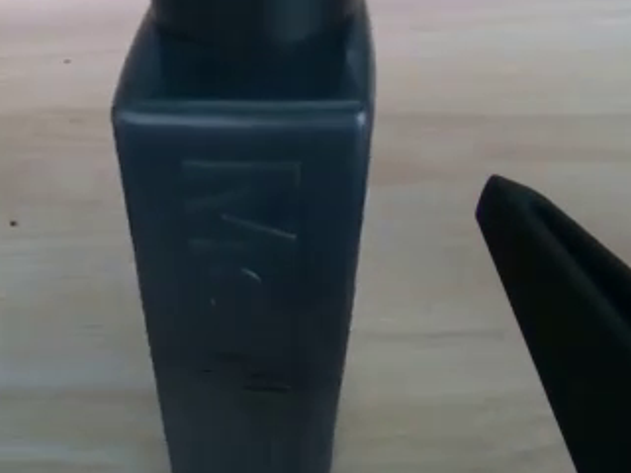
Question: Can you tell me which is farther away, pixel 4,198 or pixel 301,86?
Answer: That would be pixel 4,198.

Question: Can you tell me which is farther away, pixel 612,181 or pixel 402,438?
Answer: That would be pixel 612,181.

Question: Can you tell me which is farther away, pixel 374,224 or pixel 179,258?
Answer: That would be pixel 374,224.

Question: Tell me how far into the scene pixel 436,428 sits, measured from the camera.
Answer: Roughly 16.7 centimetres from the viewpoint.

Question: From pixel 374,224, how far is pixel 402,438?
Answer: approx 8.0 centimetres

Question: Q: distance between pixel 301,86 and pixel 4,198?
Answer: Somewhere around 18.4 centimetres.

